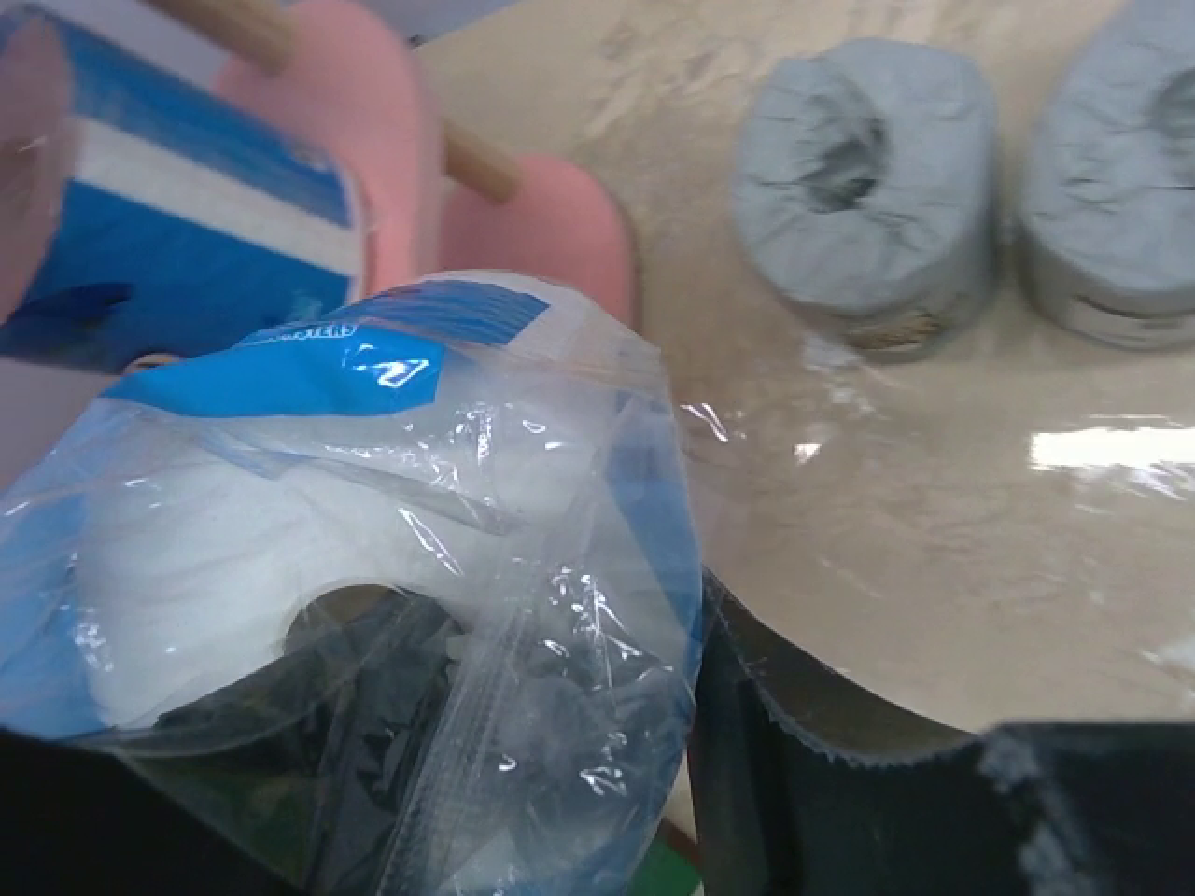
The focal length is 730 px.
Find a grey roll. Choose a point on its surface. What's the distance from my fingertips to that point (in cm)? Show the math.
Where the fingertips would meet: pixel (569, 574), depth ~ 14.8 cm
Grey roll: pixel (865, 172), depth ~ 27.9 cm
Ahead = object depth - fingertip depth = 27.9 - 14.8 = 13.1 cm
Right of the fingertips ~ 10.7 cm
Down from the fingertips ~ -13.3 cm
Distance = sqrt(ahead**2 + right**2 + down**2) = sqrt(13.1**2 + 10.7**2 + (-13.3)**2) = 21.5 cm
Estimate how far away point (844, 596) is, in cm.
37.8
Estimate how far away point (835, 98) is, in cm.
28.0
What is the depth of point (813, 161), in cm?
28.5
